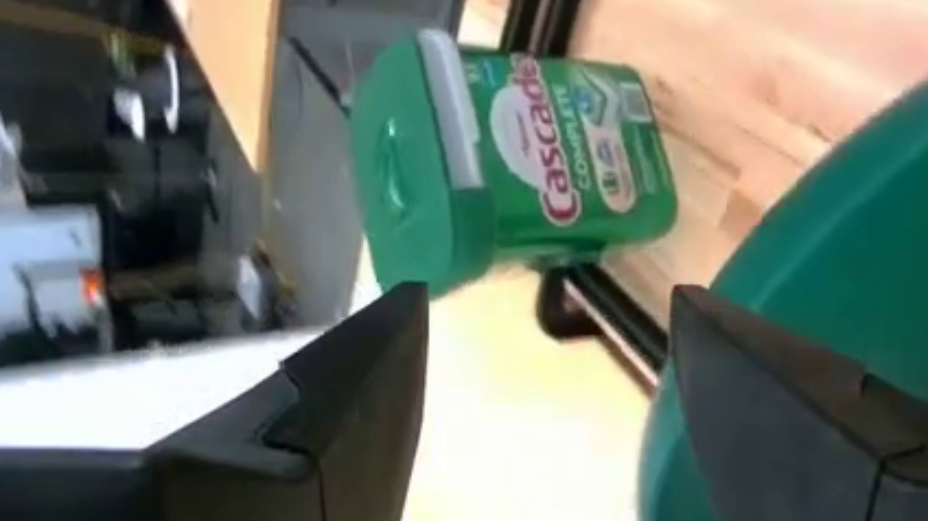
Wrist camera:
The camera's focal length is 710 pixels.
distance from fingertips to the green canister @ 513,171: 333 millimetres
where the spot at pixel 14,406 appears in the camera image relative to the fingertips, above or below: below
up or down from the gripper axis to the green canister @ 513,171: down
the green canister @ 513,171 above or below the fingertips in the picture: above
